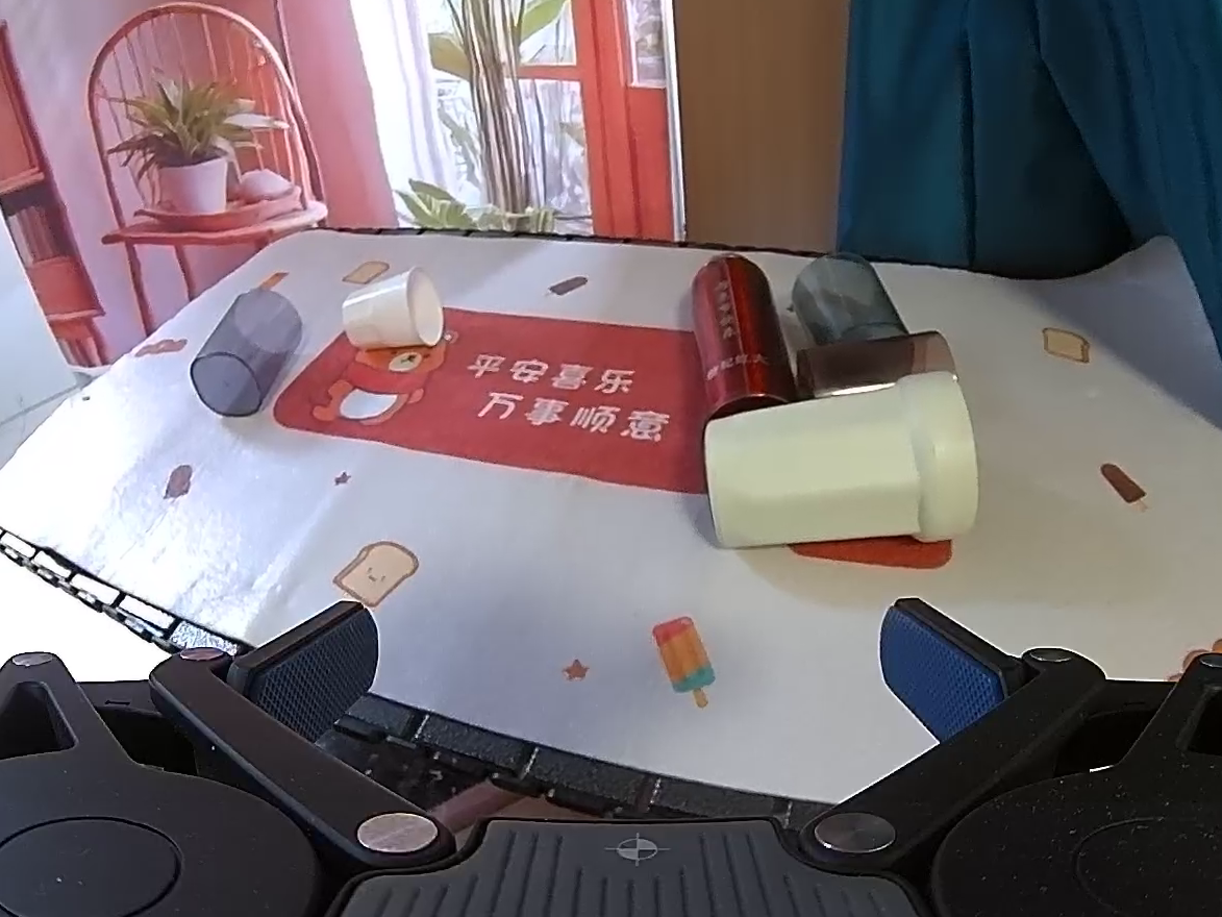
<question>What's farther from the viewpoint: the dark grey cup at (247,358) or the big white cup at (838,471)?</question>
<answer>The dark grey cup is the farther one.</answer>
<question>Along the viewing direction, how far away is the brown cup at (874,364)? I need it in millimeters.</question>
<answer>Close to 457 millimeters.</answer>
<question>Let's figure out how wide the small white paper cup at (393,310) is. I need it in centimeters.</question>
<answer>About 5.9 centimeters across.</answer>
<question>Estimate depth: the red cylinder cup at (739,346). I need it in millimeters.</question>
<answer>Its depth is about 483 millimeters.</answer>
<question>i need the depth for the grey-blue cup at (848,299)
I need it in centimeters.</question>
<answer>52.1 centimeters, roughly.</answer>
